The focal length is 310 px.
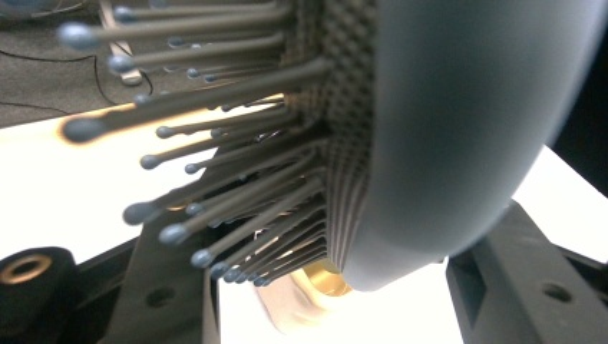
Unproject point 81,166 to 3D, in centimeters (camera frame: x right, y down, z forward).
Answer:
(-20.8, -0.5, 28.7)

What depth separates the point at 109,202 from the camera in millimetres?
260

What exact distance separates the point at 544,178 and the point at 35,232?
21.08 inches

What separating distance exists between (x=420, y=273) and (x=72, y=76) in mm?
1409

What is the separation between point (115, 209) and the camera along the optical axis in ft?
0.842

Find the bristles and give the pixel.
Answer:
(217,178)

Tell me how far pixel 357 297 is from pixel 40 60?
1551 mm

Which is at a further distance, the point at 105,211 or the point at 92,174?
the point at 92,174

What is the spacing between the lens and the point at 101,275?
0.221ft

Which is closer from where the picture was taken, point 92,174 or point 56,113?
point 92,174

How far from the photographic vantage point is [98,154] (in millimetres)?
297

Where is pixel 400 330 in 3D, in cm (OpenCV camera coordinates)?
(7.9, 12.9, 25.2)

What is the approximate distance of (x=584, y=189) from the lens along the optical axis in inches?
15.64

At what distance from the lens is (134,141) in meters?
0.316

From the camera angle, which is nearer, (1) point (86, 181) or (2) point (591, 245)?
(1) point (86, 181)

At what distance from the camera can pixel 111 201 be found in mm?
261

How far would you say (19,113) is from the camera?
104.5 centimetres

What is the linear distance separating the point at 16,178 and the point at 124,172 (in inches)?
3.57
